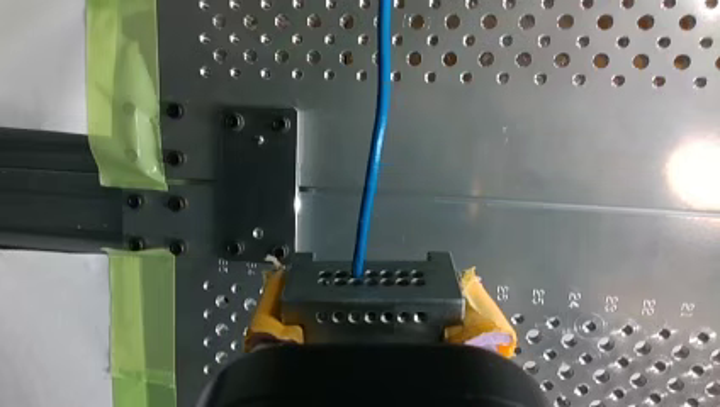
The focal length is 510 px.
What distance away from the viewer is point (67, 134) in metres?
0.343

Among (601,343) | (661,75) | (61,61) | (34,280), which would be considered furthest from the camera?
(34,280)

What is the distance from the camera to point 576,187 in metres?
0.288

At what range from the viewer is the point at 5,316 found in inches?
14.97

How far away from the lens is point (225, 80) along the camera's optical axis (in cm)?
31.8

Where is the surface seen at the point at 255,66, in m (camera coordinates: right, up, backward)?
(-0.065, 0.092, -0.313)

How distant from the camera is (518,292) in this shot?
30.3 centimetres

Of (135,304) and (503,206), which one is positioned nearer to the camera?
(503,206)

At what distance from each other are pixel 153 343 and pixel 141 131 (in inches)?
5.75

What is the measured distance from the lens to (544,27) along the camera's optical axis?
0.279m

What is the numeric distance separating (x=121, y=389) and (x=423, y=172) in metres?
0.266

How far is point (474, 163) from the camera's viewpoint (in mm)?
297

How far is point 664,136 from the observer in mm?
275

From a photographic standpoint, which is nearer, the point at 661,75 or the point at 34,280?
the point at 661,75

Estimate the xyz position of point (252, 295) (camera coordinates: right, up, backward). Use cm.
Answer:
(-7.3, -5.2, -33.8)

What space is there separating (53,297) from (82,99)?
14.5 centimetres

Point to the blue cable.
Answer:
(376, 144)

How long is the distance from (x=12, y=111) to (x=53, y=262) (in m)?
0.107
